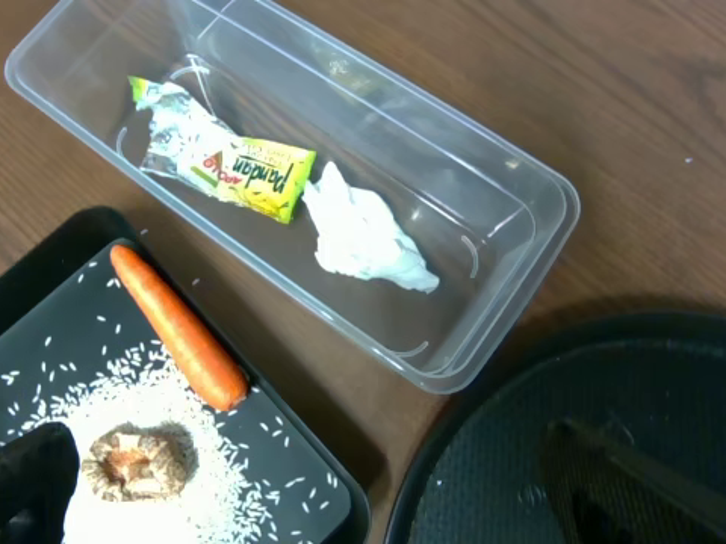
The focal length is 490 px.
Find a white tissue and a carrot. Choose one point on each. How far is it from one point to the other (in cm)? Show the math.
White tissue: at (368, 250), depth ≈ 31.8 cm
Carrot: at (209, 369), depth ≈ 31.1 cm
Gap in the image plane ≈ 12.7 cm
Depth gap = 31.8 − 31.1 = 0.7 cm
Total distance = √(gap in the image plane² + depth gap²) = √(12.7² + 0.7²) = 12.7 cm
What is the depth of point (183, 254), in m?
0.362
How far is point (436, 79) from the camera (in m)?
0.384
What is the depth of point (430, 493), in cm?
30.4
